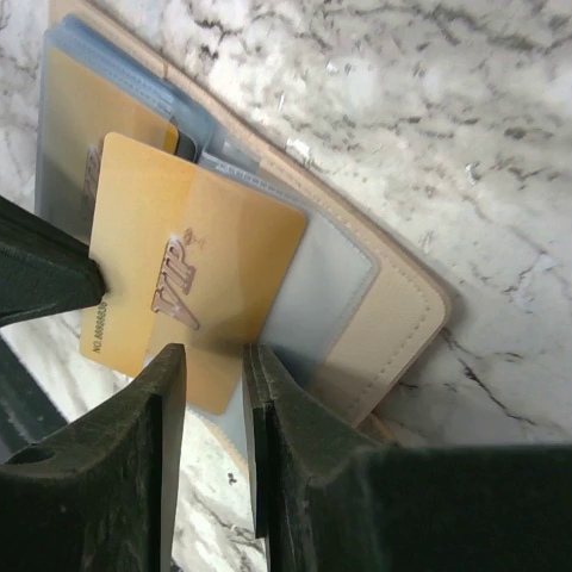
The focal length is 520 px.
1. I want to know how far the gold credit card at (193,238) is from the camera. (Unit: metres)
approx. 0.138 metres
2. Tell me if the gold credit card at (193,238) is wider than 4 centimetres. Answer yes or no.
yes
